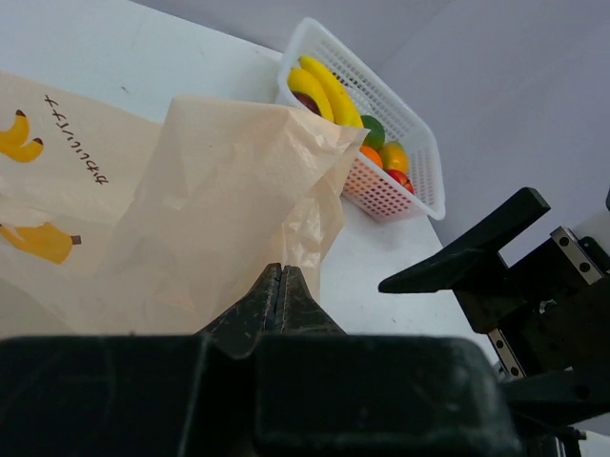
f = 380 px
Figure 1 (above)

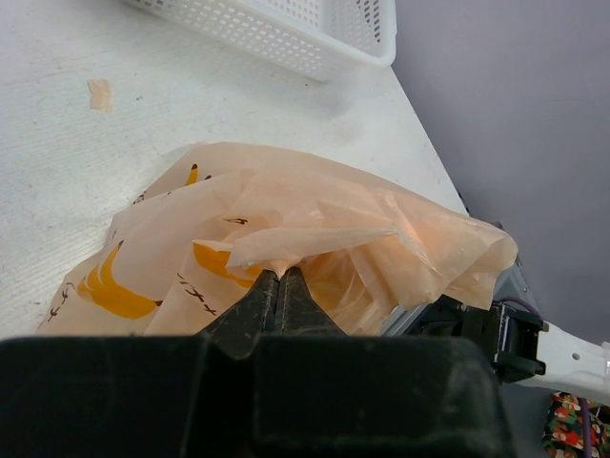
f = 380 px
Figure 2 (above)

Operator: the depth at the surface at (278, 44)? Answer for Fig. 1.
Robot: approx. 72.8 centimeters
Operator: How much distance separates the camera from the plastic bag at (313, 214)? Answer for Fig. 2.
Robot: approx. 13.6 centimeters
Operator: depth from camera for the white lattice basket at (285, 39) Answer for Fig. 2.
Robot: approx. 41.3 centimeters
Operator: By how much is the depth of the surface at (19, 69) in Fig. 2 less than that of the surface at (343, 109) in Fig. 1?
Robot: 30.2 centimeters
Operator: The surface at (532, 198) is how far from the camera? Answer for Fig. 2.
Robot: approx. 60.1 centimeters
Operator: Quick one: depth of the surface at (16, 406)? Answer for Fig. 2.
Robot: approx. 3.1 centimeters
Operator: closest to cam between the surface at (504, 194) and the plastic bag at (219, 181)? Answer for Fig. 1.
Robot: the plastic bag at (219, 181)
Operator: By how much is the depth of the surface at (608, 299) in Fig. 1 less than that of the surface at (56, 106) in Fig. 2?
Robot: 12.8 centimeters
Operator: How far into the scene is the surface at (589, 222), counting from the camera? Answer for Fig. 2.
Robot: approx. 56.1 centimeters
